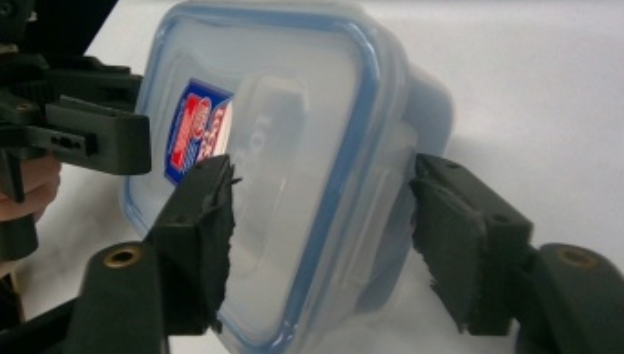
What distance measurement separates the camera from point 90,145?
5.58 inches

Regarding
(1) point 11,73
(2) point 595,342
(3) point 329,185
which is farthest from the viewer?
(1) point 11,73

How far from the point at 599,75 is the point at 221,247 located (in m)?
0.121

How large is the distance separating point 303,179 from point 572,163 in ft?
0.270

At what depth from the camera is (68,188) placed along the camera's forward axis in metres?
0.333

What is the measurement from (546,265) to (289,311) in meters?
0.053

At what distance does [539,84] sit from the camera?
0.132 m

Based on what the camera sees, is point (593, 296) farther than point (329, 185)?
No

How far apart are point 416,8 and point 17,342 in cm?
17.8

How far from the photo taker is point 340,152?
8.1 cm

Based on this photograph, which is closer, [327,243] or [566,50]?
[327,243]

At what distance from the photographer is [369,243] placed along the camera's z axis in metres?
0.097

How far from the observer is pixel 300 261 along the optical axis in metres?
0.089

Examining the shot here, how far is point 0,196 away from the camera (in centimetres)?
19.5

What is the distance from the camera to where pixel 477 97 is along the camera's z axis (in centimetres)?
14.3

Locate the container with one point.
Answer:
(296, 62)

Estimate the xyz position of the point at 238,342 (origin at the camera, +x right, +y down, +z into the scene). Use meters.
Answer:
(-0.019, 0.043, 0.103)

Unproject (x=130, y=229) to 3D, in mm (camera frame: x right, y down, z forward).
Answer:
(-117, 34, 251)
